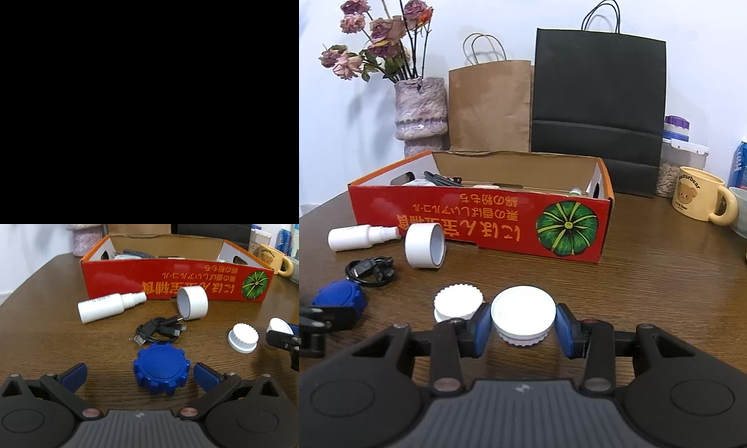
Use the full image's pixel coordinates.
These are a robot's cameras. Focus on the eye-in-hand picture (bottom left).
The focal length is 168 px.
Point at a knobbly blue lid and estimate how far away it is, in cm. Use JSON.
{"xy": [161, 369], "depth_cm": 14.1}
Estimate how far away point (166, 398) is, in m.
0.14
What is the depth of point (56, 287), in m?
0.32
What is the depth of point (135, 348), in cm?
19.0
